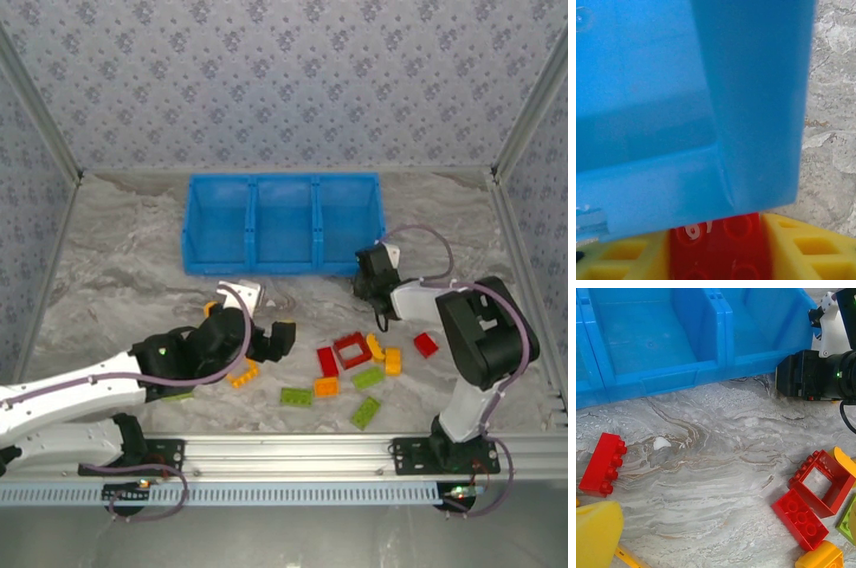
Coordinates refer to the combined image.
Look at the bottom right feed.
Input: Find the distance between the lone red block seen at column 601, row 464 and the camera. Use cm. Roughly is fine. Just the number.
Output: 24
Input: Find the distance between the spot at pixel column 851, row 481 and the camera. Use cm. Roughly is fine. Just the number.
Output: 28
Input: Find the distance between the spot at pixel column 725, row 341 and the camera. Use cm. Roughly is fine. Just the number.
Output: 29
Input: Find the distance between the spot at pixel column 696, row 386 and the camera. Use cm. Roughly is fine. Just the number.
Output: 33
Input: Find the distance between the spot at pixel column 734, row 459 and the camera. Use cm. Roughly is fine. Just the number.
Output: 31
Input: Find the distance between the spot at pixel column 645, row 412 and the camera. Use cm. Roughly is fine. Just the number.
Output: 32
